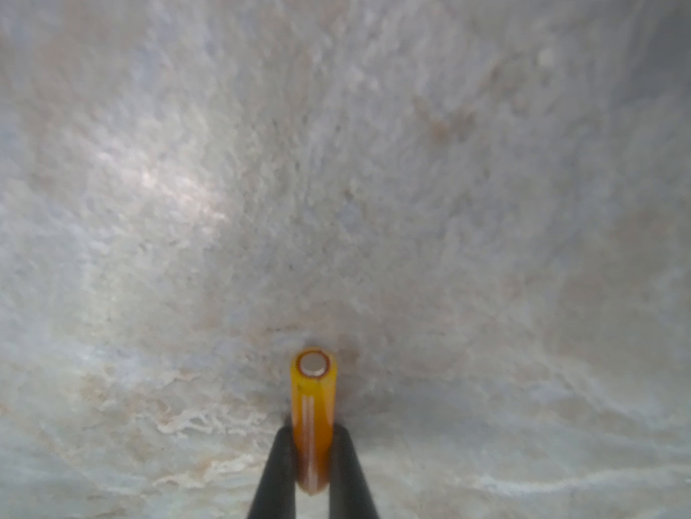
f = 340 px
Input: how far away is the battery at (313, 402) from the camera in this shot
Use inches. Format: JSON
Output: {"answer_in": 3.1}
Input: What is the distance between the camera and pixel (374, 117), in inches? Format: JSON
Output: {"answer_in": 2.2}
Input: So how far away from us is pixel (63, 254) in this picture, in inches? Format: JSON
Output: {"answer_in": 2.5}
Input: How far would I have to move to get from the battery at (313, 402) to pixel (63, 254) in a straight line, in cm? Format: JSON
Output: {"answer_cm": 6.1}
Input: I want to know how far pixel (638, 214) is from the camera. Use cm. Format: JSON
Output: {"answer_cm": 6.6}
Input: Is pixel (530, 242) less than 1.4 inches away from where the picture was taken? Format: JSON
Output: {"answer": false}
